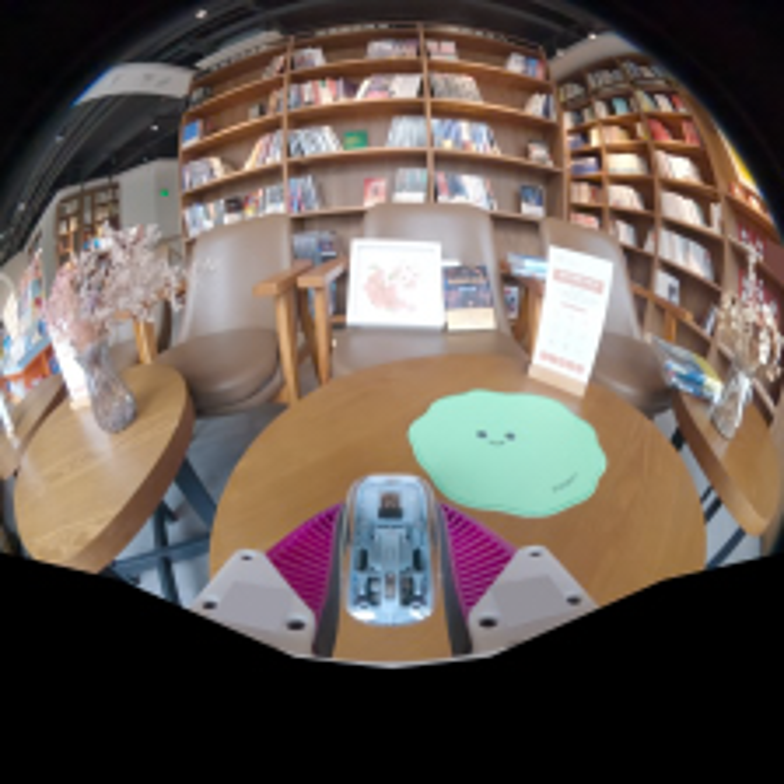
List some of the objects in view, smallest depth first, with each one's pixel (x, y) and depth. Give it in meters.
1. mint green mat: [526, 456]; 0.327 m
2. white sign stand: [575, 302]; 0.386 m
3. brown leather chair: [624, 362]; 0.756 m
4. brown leather chair: [236, 348]; 0.858 m
5. book: [467, 288]; 0.914 m
6. white framed picture: [397, 285]; 0.925 m
7. brown leather chair: [463, 232]; 0.937 m
8. book: [537, 152]; 1.344 m
9. book: [355, 138]; 1.473 m
10. book: [533, 201]; 1.591 m
11. book: [372, 187]; 1.716 m

